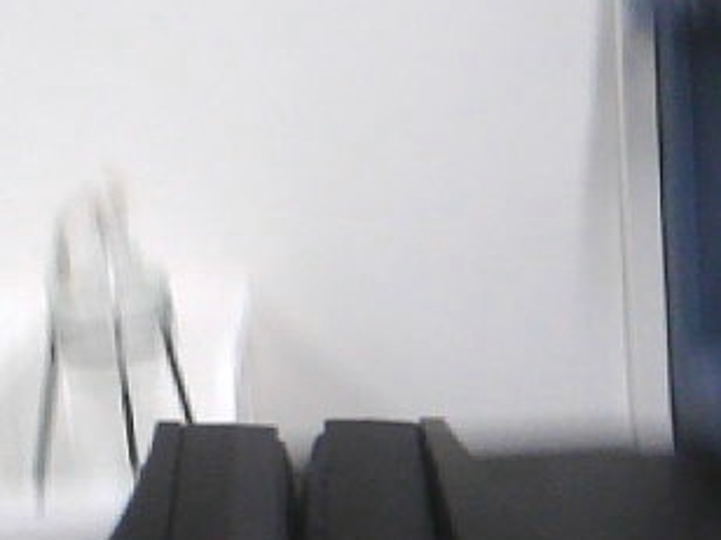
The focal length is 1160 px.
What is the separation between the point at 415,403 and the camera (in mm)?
859

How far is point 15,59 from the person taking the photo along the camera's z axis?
0.803 meters

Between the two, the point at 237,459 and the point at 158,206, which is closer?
the point at 237,459

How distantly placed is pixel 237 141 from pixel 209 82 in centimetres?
4.6

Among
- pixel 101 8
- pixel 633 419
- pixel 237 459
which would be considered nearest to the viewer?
pixel 237 459

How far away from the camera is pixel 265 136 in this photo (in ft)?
2.694

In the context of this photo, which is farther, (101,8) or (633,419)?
(633,419)

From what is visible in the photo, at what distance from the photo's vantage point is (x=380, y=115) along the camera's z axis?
0.821 meters

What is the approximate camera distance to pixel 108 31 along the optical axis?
80.1 cm

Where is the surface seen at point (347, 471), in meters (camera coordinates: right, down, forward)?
(-0.001, 0.019, 0.109)

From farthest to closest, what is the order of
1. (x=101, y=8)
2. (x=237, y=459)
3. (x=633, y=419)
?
(x=633, y=419)
(x=101, y=8)
(x=237, y=459)

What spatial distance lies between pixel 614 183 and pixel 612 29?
4.30 inches

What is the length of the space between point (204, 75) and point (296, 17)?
7.7cm

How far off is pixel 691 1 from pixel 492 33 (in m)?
0.147

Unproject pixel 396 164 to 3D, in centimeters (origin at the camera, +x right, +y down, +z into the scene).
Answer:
(2.6, -7.5, 82.8)

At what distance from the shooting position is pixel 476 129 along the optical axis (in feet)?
2.706

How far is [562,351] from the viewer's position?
85.8cm

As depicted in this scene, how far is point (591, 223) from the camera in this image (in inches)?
33.08

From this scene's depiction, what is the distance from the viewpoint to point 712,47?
2.568 ft

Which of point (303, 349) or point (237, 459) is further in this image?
point (303, 349)

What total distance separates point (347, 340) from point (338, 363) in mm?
19

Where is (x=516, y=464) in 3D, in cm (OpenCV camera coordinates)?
(10.7, 13.4, 82.0)

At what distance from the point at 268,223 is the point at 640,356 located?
0.283 meters
